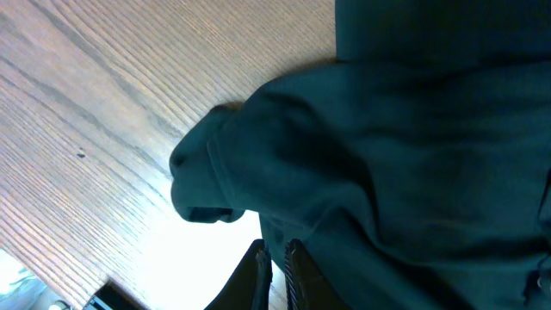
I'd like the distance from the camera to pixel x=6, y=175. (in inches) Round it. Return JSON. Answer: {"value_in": 12}
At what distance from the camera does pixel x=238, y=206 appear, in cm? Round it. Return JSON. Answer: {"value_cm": 25}
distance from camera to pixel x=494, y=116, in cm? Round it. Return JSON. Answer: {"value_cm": 23}
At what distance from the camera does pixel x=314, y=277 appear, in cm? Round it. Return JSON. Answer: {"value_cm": 7}
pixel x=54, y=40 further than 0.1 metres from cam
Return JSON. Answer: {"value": true}
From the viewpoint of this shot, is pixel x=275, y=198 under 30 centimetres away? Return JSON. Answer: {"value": true}
